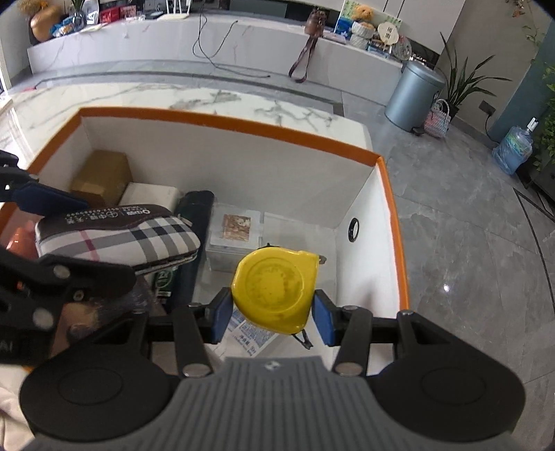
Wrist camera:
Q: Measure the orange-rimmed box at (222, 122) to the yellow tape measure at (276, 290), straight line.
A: 140 millimetres.
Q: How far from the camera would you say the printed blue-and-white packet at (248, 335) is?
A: 206 millimetres.
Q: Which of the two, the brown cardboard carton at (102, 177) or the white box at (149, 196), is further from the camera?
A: The white box.
